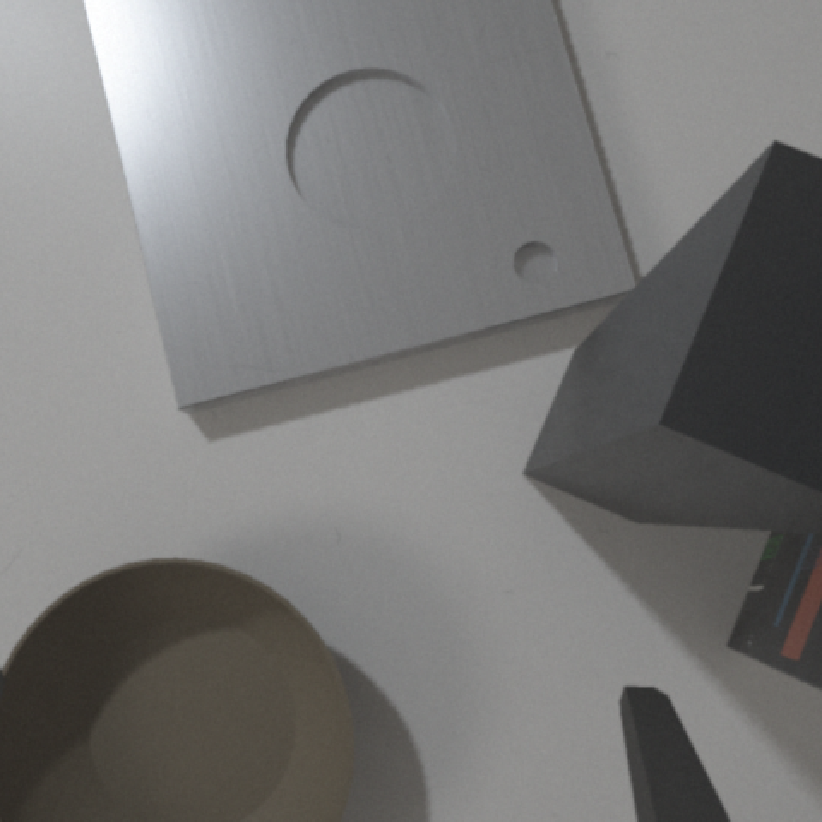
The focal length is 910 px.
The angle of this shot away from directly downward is 6°.
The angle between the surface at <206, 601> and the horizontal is 43°.
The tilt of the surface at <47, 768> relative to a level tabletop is 48°.
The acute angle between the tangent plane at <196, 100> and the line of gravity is 90°.
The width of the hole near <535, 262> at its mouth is 13 mm.
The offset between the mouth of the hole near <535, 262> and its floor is 4 mm.
